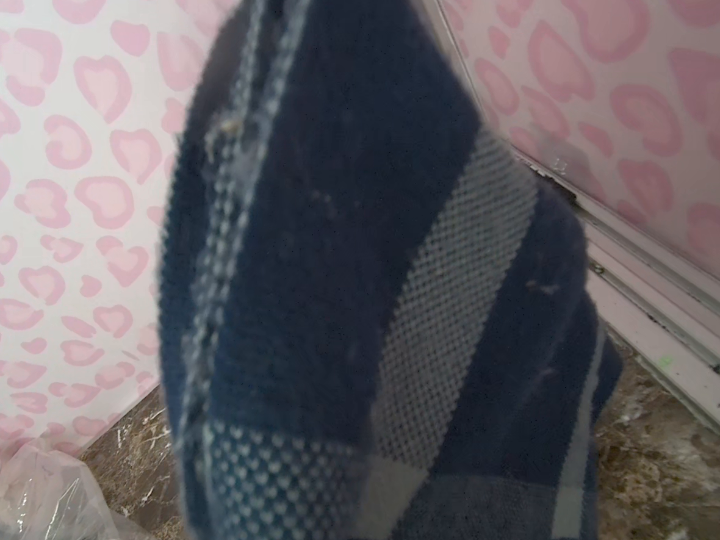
Operator: Is pixel [674, 63] or is pixel [50, 393] the farther one from the camera?
Robot: The more distant is pixel [50, 393].
Operator: Judging from the image, how far is pixel [515, 49] from pixel [54, 238] in metres?
Robot: About 0.567 m, straight-line.
Operator: Is pixel [141, 240] out past 1 m from the camera? Write 1 for yes and 0 for no.
Robot: 0
Operator: I'd like the distance from the camera to pixel [52, 328]. Answer in metres.
Robot: About 0.546 m from the camera.
Operator: Which one is more distant from the lens: pixel [707, 61] or pixel [54, 238]?
Robot: The farther one is pixel [54, 238].
Operator: Distance, pixel [674, 63] to pixel [52, 328] in metres?
Robot: Roughly 0.727 m.
